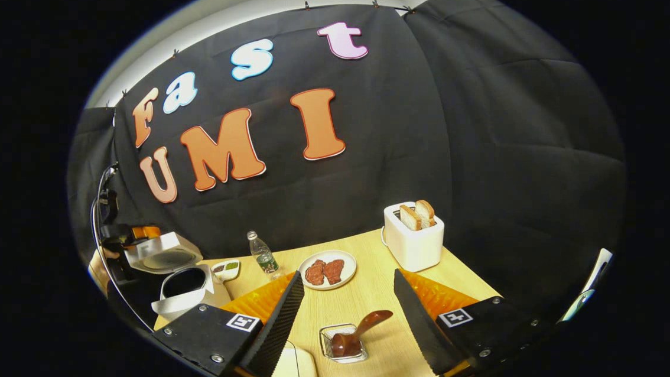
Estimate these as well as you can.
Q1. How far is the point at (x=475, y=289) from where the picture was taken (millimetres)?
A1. 310 mm

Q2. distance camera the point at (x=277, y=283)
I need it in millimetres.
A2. 116 mm

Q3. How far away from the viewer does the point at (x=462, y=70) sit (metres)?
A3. 0.478 m

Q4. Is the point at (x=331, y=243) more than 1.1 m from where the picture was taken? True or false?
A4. False

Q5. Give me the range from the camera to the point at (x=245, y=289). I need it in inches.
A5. 21.1 in

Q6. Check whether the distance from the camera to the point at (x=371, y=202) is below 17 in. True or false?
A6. False

